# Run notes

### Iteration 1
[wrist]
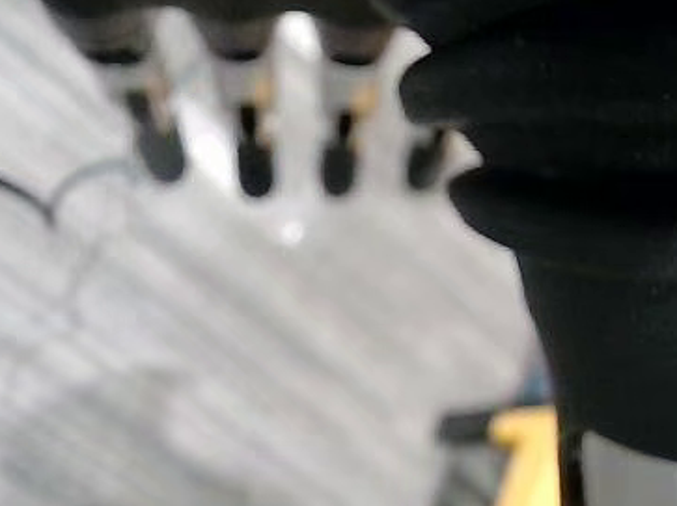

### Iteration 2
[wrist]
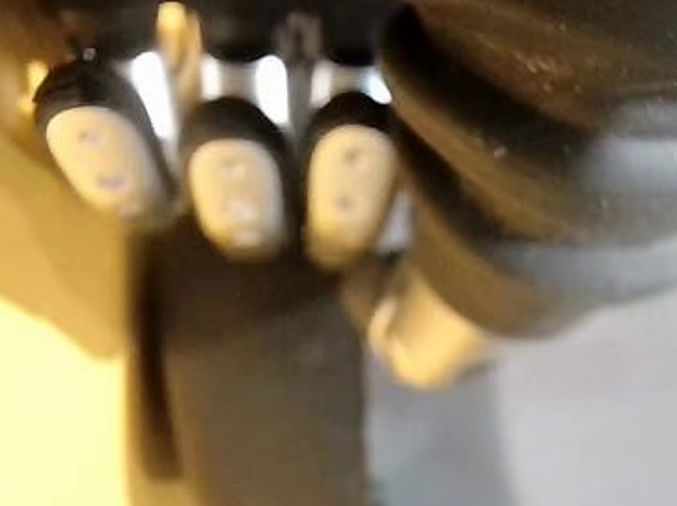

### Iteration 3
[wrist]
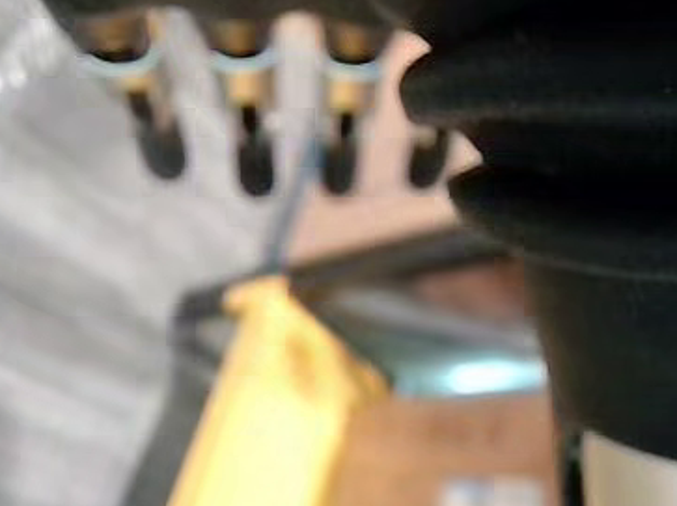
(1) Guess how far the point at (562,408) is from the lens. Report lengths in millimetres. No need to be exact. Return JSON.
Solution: {"answer_mm": 130}
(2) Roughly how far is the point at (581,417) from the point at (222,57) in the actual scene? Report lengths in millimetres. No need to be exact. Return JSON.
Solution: {"answer_mm": 104}
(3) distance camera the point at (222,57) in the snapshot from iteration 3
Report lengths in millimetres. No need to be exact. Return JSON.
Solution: {"answer_mm": 107}
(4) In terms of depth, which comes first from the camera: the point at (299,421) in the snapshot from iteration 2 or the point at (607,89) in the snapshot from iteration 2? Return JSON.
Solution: {"answer": "point at (607,89) in the snapshot from iteration 2"}
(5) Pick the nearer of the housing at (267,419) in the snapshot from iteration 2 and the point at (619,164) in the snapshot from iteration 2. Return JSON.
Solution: {"answer": "point at (619,164) in the snapshot from iteration 2"}
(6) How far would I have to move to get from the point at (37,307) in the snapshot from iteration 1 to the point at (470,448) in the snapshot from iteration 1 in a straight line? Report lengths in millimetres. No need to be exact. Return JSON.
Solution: {"answer_mm": 563}
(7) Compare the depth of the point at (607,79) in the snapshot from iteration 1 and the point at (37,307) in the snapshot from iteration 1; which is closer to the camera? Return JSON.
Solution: {"answer": "point at (607,79) in the snapshot from iteration 1"}
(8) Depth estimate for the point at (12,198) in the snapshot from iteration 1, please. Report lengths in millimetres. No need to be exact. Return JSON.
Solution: {"answer_mm": 545}
